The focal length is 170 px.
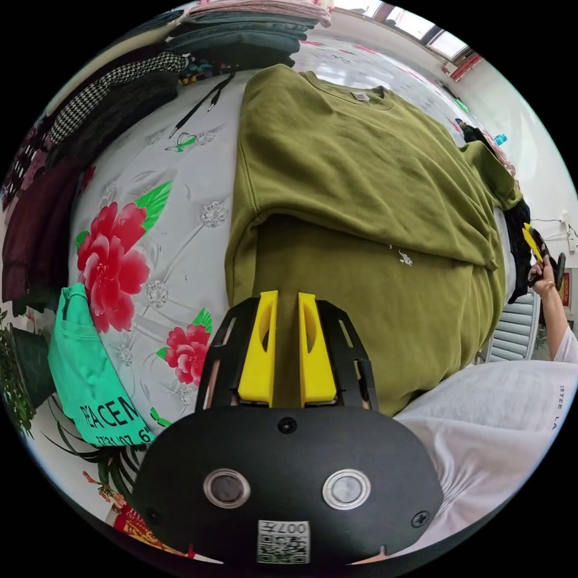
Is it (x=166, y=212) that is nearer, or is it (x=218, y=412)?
(x=218, y=412)

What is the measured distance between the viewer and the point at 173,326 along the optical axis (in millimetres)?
187

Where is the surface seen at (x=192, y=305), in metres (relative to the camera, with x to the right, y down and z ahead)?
(-0.124, 0.015, 0.191)

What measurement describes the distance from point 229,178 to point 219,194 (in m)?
0.03

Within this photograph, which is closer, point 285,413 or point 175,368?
point 285,413

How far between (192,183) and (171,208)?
0.04 m

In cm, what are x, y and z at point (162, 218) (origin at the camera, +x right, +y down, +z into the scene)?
(-17.9, -10.4, 18.1)

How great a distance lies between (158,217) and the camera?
18.0cm

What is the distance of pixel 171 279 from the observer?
186 millimetres

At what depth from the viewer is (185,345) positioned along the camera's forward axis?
18.9cm

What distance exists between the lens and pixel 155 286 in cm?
18.3

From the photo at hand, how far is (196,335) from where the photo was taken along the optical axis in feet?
0.63

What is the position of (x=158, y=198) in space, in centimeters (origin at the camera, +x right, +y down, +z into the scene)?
(-19.6, -13.9, 17.9)

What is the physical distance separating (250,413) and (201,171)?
284mm

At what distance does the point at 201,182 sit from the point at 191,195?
2.4 cm

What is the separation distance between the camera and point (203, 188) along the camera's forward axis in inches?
7.41

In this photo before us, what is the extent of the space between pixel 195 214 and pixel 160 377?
23.4 centimetres

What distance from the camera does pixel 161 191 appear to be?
0.18 metres

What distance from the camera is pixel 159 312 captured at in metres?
0.18

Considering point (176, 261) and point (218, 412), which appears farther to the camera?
point (176, 261)

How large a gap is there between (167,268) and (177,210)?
8.2 centimetres
